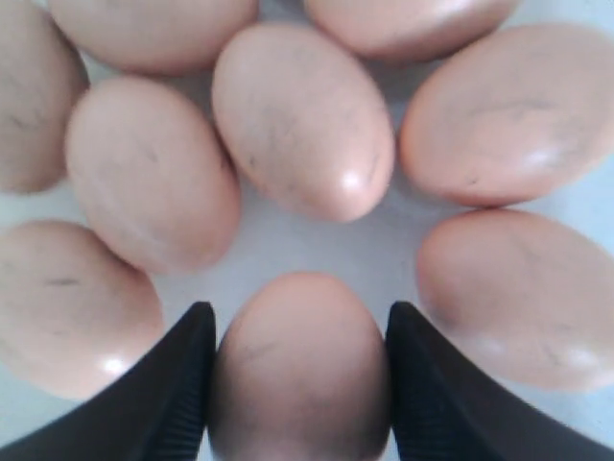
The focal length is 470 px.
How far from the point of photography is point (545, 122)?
106mm

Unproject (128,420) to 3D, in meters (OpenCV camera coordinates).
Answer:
(-0.026, 0.031, 0.070)

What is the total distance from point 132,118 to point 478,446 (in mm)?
104

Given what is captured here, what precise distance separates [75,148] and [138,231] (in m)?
0.028

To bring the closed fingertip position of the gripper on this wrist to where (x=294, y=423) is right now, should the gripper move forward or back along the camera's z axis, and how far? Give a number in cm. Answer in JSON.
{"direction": "back", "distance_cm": 3.0}

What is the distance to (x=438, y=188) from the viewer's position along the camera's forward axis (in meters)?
0.123

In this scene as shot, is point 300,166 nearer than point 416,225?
Yes

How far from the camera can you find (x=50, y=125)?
132mm

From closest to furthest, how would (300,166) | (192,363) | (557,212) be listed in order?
(192,363) → (300,166) → (557,212)

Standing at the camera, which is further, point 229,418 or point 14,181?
point 14,181

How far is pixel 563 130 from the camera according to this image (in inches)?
4.15

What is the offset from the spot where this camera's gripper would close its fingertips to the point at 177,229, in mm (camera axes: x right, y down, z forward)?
(-32, -27, 0)

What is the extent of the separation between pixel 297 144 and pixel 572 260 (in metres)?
0.069

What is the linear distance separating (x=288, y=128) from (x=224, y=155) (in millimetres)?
24

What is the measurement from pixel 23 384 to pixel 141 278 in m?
0.080

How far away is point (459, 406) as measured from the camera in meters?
0.076

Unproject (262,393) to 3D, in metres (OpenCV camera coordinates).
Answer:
(-0.009, 0.036, 0.094)

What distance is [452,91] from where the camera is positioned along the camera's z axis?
0.115 meters

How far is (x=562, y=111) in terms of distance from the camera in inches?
4.14

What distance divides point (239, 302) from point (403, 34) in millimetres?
101

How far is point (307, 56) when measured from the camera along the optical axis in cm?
11.6

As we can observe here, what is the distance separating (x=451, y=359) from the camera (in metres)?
0.091

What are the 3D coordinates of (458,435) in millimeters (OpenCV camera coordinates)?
(24, 35, 74)

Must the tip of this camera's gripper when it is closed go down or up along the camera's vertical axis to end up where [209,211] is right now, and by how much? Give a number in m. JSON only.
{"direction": "up", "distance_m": 0.032}

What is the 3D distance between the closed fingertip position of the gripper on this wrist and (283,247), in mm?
47

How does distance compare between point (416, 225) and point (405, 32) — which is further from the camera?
point (416, 225)

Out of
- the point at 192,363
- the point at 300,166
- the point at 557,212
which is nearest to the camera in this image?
the point at 192,363
